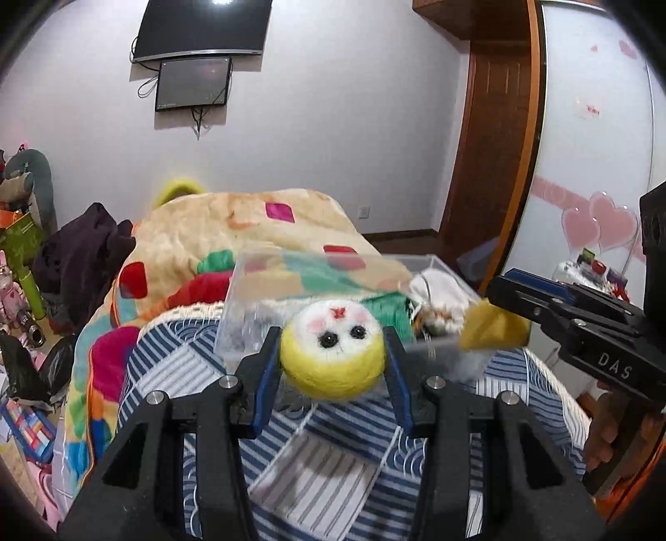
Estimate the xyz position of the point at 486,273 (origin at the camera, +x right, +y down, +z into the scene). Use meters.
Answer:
(0.873, 0.023, 1.282)

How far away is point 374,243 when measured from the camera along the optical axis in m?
2.09

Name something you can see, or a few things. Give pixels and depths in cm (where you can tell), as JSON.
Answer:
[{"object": "colourful blanket", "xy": [233, 233], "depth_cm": 62.4}, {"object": "clear plastic bin", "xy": [333, 283]}, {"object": "wooden door", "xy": [495, 146], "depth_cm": 158.2}]

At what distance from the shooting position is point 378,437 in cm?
18.0

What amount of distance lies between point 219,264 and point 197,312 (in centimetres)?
26.2

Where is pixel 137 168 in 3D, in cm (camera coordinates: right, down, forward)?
(-109.1, -55.9, 102.6)

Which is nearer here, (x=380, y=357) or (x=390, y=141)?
(x=380, y=357)

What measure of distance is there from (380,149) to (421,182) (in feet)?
1.86

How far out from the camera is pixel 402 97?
1551 millimetres

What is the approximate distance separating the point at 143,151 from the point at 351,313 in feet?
5.01

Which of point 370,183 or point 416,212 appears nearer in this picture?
point 370,183

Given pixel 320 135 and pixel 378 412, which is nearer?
pixel 378 412

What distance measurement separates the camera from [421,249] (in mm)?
2140

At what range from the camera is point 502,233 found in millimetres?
1147

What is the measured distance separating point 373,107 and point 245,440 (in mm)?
1875

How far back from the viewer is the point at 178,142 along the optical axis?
1088mm

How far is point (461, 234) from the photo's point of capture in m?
2.10

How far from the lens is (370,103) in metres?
1.48
